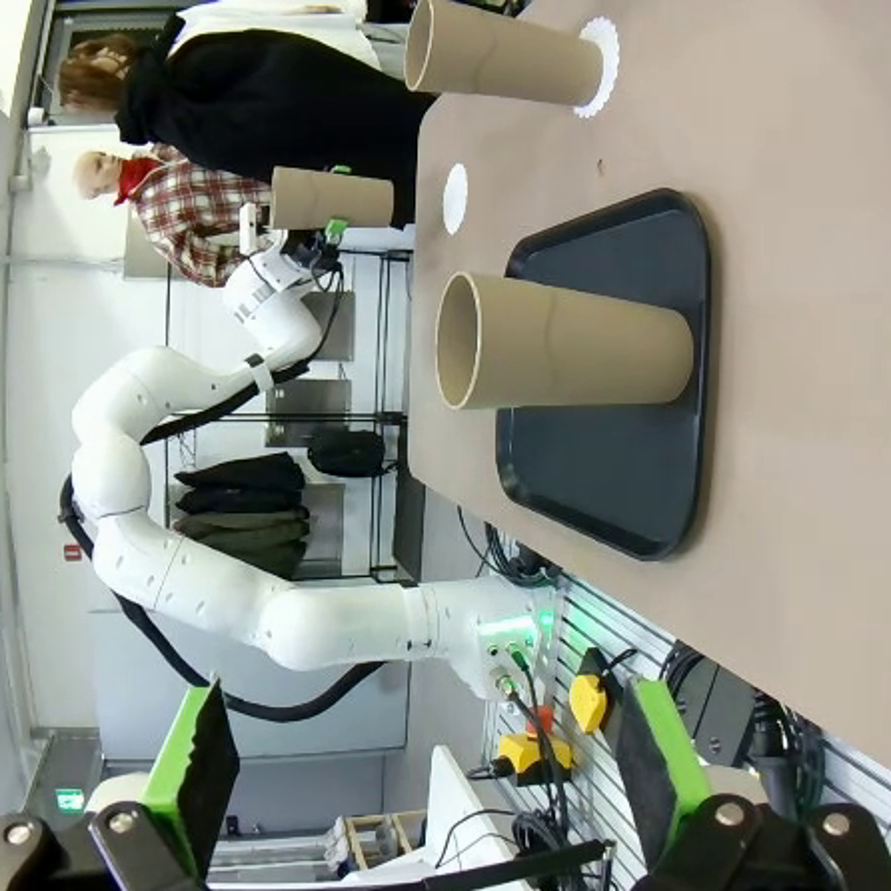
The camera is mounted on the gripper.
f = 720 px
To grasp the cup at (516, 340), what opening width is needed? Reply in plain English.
To fit around the cup at (516, 340), the fingers should spread 7.2 centimetres.
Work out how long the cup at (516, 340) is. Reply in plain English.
Physically, the cup at (516, 340) is about 17.3 centimetres in length.
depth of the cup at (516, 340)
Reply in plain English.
The distance between the lens and the cup at (516, 340) is 40.6 centimetres.
